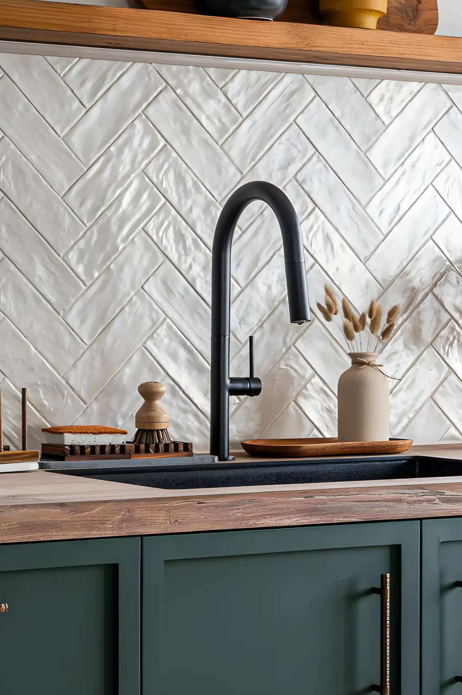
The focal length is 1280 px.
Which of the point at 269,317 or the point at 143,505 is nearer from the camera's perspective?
the point at 143,505

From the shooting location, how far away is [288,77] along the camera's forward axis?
2.60 m

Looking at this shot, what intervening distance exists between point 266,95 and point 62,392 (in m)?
0.73

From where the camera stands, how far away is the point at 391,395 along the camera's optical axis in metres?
2.67

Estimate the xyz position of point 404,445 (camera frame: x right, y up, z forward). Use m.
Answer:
(0.33, -0.18, 2.41)

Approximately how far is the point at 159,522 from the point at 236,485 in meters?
0.66

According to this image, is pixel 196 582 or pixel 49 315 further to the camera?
pixel 49 315

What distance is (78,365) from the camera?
2388 mm

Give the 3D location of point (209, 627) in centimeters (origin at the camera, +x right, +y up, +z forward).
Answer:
(-3, -37, 170)

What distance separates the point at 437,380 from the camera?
2.71 m

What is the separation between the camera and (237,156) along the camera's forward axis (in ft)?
8.36

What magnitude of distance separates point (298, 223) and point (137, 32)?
444 millimetres

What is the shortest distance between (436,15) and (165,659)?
1577 mm

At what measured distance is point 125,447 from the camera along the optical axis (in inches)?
87.2

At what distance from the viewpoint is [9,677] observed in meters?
1.57

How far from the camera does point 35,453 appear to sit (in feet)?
6.90

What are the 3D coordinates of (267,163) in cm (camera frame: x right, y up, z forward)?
(7, 37, 257)

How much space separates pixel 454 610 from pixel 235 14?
1157 millimetres

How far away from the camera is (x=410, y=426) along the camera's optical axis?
268cm

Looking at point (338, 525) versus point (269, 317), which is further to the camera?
point (269, 317)

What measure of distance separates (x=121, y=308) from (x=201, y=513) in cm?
82
